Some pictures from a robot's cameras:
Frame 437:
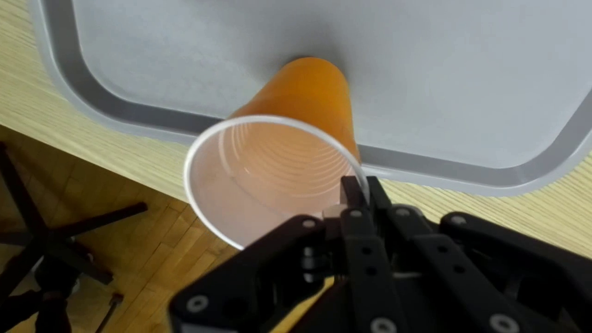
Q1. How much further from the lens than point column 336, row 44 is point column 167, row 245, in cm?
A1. 119.3

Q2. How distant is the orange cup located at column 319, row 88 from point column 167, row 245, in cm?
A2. 142.9

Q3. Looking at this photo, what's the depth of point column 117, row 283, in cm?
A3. 159.5

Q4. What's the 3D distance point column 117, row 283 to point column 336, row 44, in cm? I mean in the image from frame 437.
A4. 174.8

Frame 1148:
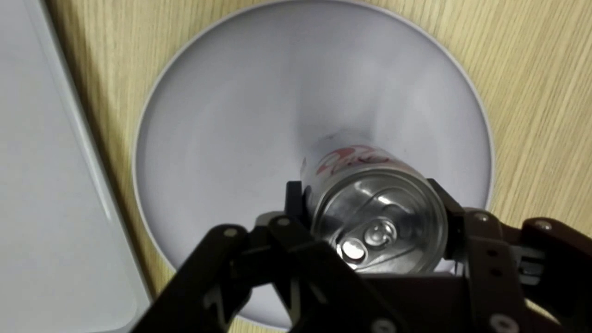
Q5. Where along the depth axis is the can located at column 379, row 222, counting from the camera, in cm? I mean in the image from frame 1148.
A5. 13.9

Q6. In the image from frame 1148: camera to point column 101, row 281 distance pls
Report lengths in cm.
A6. 29.9

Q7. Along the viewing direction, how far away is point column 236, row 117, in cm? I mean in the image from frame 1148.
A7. 25.0

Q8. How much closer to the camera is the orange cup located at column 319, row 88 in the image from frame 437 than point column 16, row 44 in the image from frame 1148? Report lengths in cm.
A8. 5.9

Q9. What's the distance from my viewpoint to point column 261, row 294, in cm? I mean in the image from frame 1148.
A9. 29.4

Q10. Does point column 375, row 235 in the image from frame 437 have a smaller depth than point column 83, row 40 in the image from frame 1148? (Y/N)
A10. Y.

